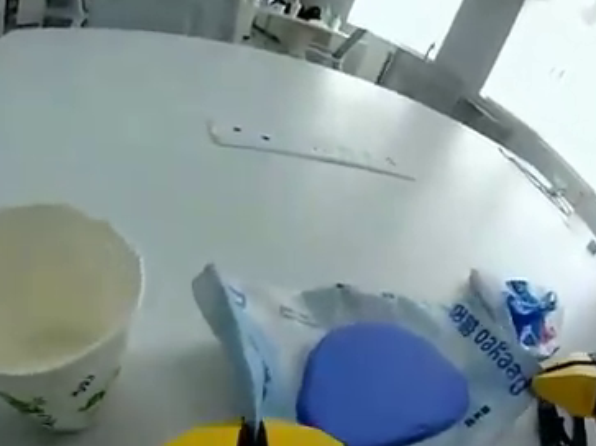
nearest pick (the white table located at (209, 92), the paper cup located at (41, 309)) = the paper cup
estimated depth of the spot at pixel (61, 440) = 10.2 centimeters
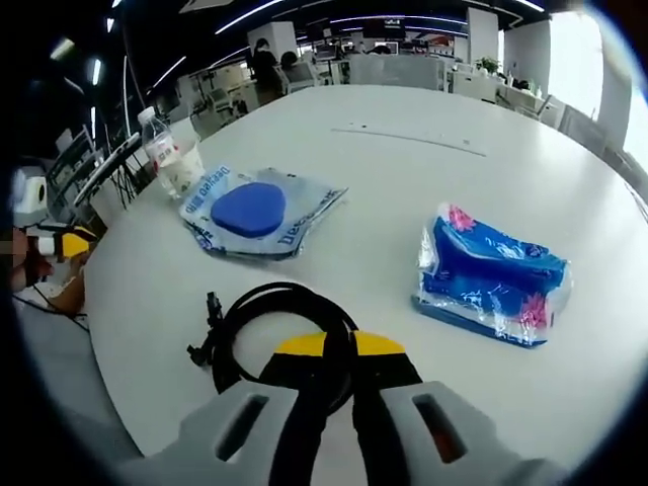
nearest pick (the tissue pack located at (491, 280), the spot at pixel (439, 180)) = the tissue pack located at (491, 280)
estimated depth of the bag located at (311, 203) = 22.5 centimeters
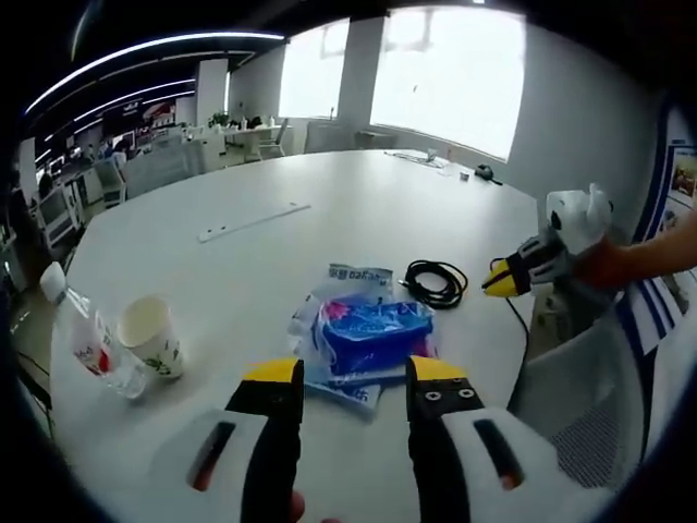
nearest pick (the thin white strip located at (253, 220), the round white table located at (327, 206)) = the thin white strip
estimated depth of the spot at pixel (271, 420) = 5.4 centimeters
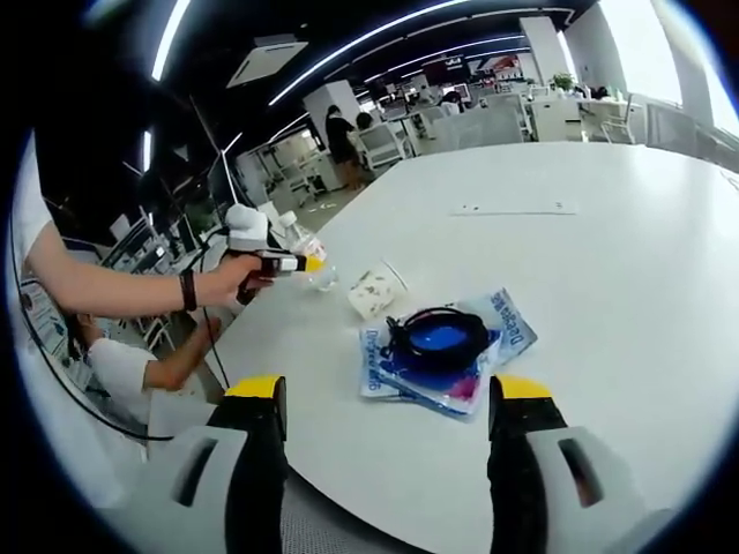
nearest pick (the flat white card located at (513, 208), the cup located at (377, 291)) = the cup
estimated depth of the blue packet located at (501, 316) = 27.7 centimeters
